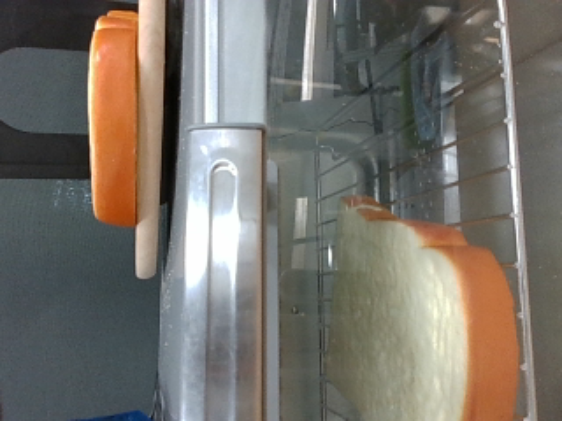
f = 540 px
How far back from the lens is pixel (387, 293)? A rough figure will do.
0.24 m.
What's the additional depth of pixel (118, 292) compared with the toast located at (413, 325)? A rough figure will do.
0.28 m.
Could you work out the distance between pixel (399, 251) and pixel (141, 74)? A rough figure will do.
0.14 m.
